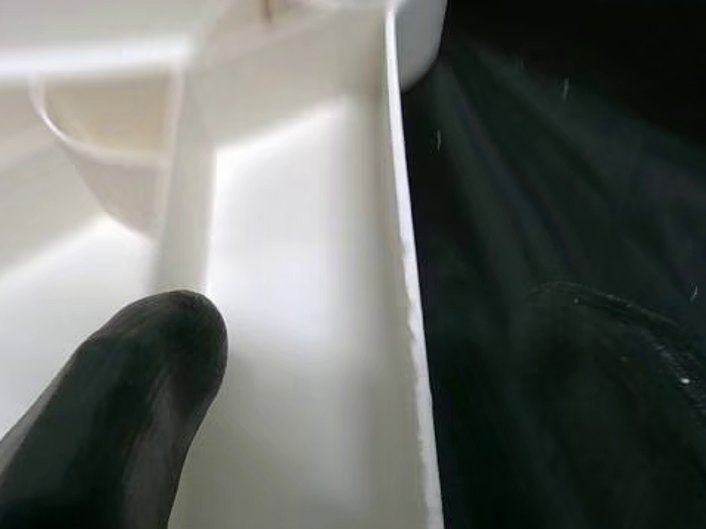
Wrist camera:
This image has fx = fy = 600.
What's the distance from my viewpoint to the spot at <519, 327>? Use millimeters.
101 mm
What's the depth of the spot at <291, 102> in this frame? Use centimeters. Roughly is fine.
16 cm
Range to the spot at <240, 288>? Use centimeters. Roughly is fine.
14 cm
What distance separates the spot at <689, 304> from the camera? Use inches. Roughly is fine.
5 in
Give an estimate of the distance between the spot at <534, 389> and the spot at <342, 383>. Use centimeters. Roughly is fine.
4 cm
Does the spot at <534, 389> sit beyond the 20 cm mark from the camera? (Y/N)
N
